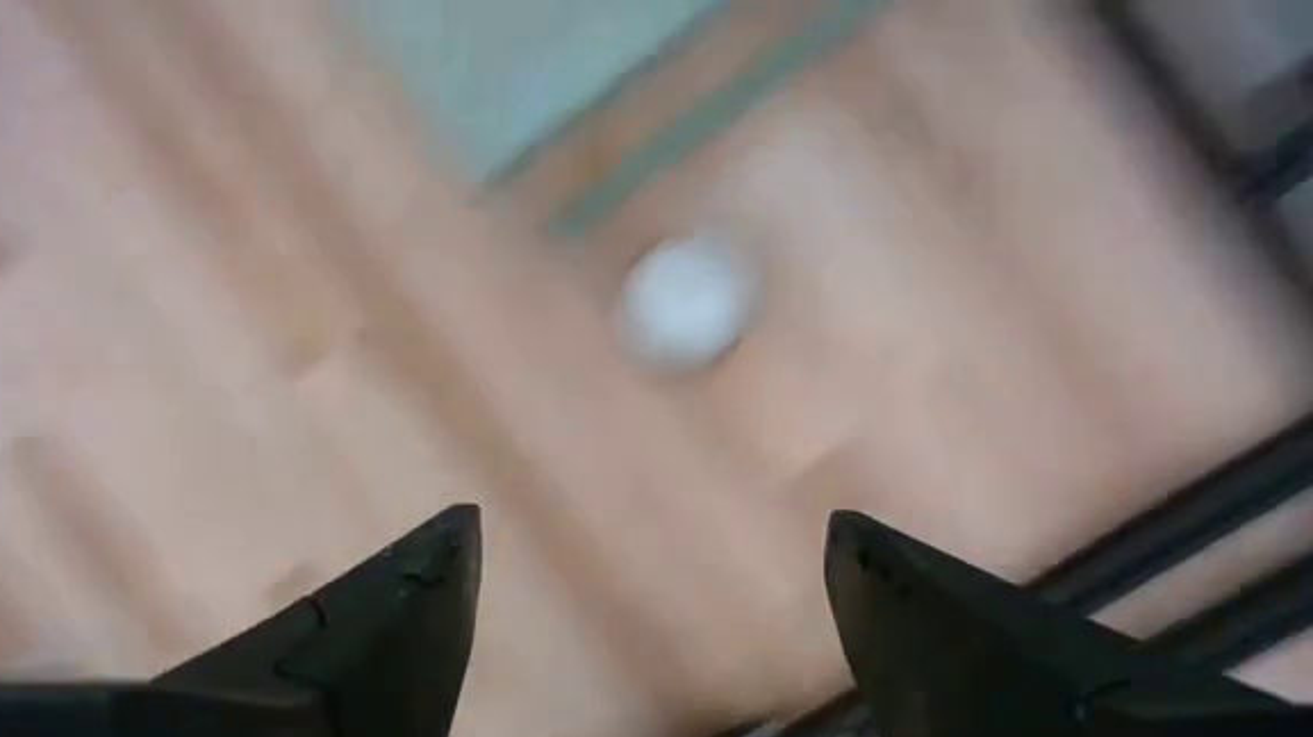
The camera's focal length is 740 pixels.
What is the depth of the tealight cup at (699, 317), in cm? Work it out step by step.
True span ≈ 5.8 cm
Edges: (641, 259), (731, 349)
Span in the image = √((731 − 641)² + (349 − 259)²) = 127 px
Distance = focal length × true span ÷ span in the image = 740 × 5.8 ÷ 127 = 33.8 cm
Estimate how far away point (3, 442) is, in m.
0.412
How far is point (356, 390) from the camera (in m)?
0.387
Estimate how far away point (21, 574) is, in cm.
41.9
